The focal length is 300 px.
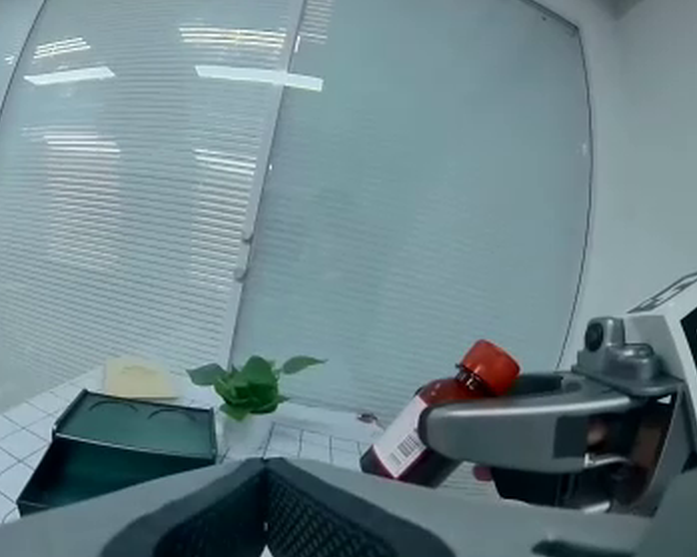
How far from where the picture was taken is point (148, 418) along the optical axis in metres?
0.388

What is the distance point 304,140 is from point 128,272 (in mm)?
650

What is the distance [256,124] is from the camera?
0.800m

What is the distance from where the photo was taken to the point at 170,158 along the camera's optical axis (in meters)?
0.760

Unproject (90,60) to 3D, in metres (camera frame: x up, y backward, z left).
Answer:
(0.815, -0.693, 0.819)

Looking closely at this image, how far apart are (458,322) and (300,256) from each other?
497 mm

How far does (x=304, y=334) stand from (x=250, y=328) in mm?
154

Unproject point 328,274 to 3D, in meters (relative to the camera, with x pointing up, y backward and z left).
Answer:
(0.012, -0.837, 0.054)

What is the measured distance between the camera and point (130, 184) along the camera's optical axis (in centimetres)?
73.8

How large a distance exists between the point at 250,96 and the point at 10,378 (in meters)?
1.357

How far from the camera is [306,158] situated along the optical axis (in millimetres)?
826

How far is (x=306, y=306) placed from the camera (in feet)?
2.716

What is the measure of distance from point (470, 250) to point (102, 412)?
979mm

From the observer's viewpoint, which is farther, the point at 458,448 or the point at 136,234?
the point at 136,234

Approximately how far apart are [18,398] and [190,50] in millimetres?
1437

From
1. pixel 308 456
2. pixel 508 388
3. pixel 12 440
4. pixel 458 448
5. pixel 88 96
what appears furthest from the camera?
pixel 88 96

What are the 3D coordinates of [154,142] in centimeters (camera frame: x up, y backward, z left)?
(43.2, -74.9, 55.1)

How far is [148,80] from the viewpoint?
739mm

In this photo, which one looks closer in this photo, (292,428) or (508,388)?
(508,388)

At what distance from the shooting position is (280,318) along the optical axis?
81.6 centimetres

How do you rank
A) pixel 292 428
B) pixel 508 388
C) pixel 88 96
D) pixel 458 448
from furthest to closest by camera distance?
pixel 88 96, pixel 292 428, pixel 508 388, pixel 458 448

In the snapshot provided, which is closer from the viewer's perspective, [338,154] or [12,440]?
[12,440]

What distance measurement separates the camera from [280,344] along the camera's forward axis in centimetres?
81.6
